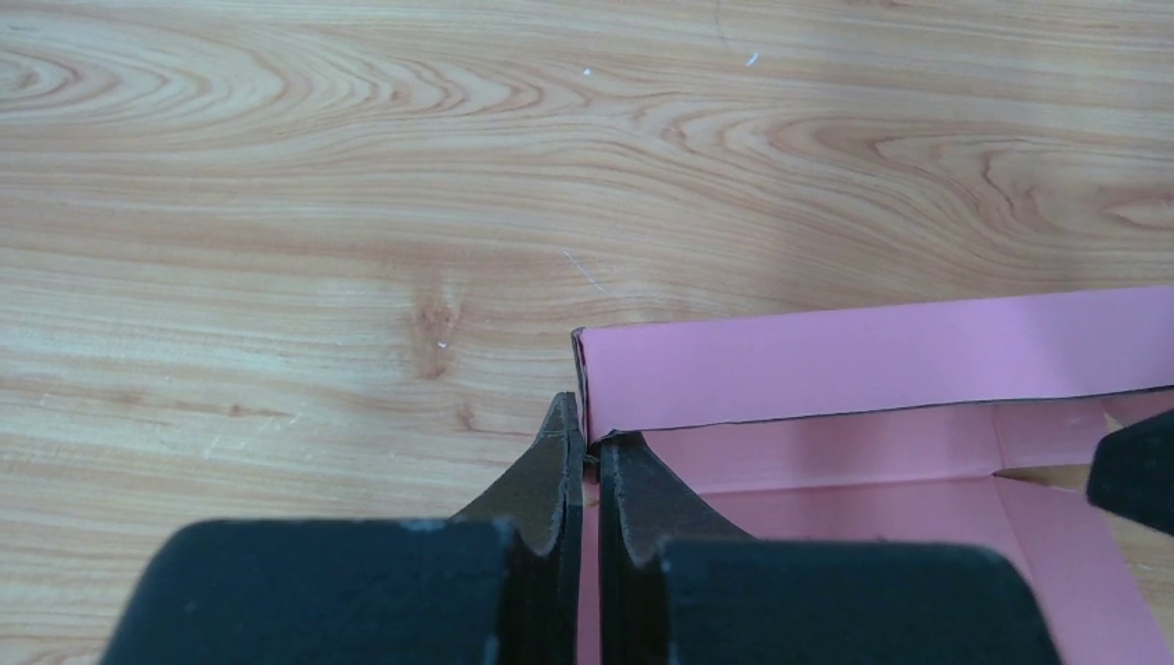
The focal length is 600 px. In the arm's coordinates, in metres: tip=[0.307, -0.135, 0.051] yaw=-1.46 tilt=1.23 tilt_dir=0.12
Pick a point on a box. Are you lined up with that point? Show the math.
Box: at (859, 359)
Going straight down, the gripper lands at: (592, 408)
Gap right in the picture ≈ 0.050 m
Gap up in the picture ≈ 0.000 m
Picture right, in the arm's axes = (cos(yaw), sin(yaw)) = (cos(-1.46), sin(-1.46)) = (0.111, -0.994)
Picture up, in the arm's axes = (-sin(yaw), cos(yaw)) = (0.994, 0.111)
Move = gap right × picture right + gap up × picture up = 0.050 × (0.111, -0.994) + 0.000 × (0.994, 0.111) = (0.006, -0.050) m
Goal = tip + move = (0.307, -0.135) + (0.006, -0.050) = (0.313, -0.185) m
Length of the move = √(0.006² + (-0.050)²) = 0.050 m
Lined up (within 0.02 m)? 0.050 ≥ 0.02, so no
